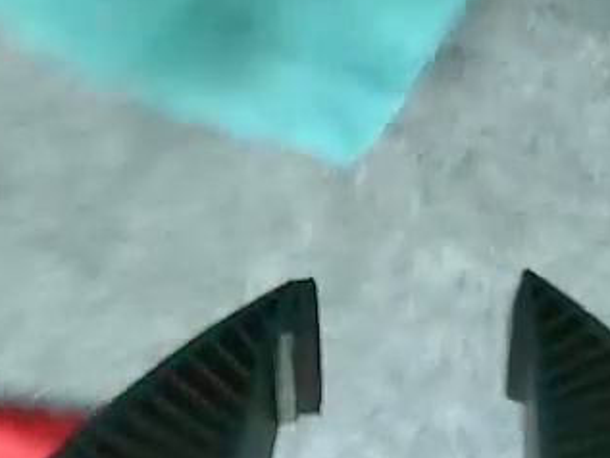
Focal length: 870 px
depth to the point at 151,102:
0.192 meters
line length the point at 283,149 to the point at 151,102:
0.031 meters
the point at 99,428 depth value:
0.101 meters
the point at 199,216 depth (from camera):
0.204 meters
